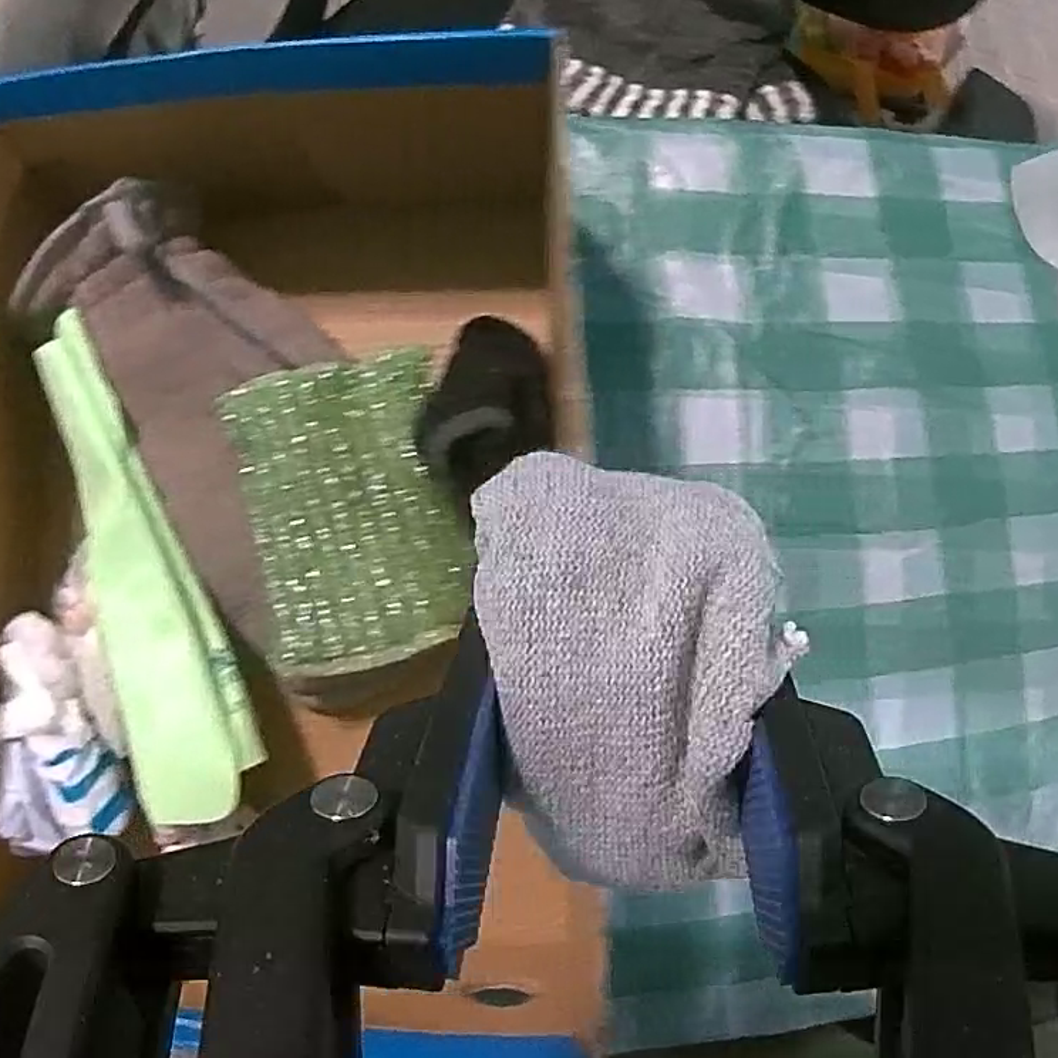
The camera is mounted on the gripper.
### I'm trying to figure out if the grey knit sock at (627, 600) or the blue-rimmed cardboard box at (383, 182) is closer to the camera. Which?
grey knit sock

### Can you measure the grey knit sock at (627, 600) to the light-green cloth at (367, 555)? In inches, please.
7.8

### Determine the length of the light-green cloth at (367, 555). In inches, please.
4.1

